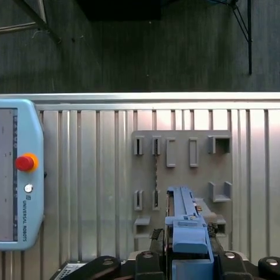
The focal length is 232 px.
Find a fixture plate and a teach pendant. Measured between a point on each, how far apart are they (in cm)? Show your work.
Fixture plate: pixel (181, 169), depth: about 47.5 cm
Teach pendant: pixel (6, 175), depth: about 44.5 cm
Offset across the image: about 34.2 cm
Depth offset = 47.5 - 44.5 = 3.0 cm
Total distance = sqrt(offset across the image^2 + depth offset^2) = sqrt(34.2^2 + 3.0^2) = 34.3 cm
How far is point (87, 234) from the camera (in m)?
0.48
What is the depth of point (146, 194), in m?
0.47
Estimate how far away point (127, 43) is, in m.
1.32
